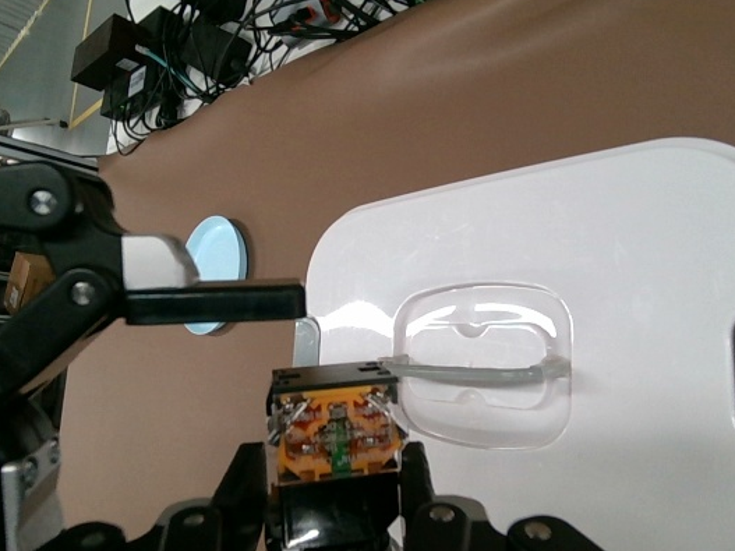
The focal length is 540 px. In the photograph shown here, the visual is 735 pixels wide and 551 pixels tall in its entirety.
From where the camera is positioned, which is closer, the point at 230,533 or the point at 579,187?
the point at 230,533

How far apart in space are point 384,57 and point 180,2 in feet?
1.791

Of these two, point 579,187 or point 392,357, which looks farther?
point 392,357

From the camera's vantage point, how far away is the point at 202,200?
2.985 feet

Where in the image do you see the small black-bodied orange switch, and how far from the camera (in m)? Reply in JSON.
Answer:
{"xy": [335, 444], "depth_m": 0.137}

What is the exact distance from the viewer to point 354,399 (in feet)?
0.456

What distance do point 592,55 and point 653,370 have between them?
12.63 inches

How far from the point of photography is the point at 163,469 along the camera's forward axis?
0.861 meters

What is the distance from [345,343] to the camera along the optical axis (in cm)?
40.6

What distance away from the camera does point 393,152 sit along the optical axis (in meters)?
0.614

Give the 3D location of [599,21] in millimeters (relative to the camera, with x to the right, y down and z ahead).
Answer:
(201, -221, 466)

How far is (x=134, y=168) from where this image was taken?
3.742 feet

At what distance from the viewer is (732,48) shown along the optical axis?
394 mm

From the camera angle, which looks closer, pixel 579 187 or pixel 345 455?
pixel 345 455

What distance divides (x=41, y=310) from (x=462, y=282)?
0.251 metres

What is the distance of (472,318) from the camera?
1.102 ft

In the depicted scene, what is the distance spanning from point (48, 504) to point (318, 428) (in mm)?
83

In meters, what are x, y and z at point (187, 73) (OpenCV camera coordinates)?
(-0.340, -0.382, 1.013)
